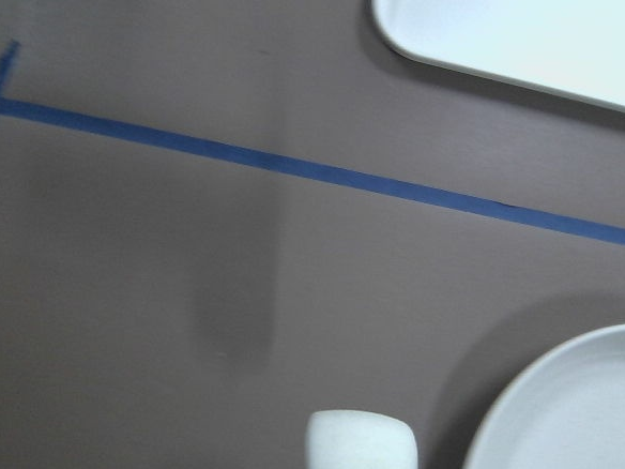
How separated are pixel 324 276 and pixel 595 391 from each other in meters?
0.16

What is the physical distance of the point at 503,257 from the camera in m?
0.29

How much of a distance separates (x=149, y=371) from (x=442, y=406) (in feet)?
0.53

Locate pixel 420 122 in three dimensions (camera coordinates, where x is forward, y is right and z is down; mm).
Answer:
(293, 63, -66)

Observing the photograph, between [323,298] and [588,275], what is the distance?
6.11 inches

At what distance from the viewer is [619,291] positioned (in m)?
0.29

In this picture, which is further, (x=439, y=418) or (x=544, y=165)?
(x=544, y=165)

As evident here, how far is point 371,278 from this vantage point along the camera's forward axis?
282 millimetres

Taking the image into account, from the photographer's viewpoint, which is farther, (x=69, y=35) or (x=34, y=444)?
(x=69, y=35)

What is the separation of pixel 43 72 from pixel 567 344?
1.057 ft

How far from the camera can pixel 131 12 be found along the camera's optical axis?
0.29m

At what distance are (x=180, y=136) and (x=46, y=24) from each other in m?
0.10

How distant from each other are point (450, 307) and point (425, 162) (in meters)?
0.09

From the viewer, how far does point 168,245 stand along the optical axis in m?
0.28

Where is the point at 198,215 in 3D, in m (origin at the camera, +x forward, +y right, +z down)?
(0.282, -0.064, -0.011)

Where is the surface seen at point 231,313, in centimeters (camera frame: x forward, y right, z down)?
(27.6, -4.5, 4.4)

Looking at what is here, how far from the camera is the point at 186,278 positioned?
0.28m

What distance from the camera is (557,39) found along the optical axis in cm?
30.0

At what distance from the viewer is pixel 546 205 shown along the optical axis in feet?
0.95

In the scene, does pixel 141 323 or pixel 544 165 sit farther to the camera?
pixel 544 165

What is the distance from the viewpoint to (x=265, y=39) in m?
0.29
